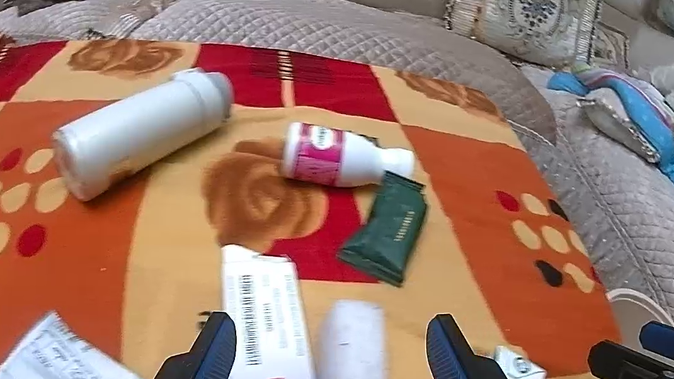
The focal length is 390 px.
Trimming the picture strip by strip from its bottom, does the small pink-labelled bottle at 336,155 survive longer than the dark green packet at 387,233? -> Yes
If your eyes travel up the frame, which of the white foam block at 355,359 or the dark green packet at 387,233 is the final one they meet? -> The dark green packet
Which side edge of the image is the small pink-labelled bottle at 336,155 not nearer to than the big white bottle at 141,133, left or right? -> Left
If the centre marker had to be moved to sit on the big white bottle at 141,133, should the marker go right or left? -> Left
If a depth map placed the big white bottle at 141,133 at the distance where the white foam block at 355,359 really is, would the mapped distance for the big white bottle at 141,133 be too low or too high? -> Too low
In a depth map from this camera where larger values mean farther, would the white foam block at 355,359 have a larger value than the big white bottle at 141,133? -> No
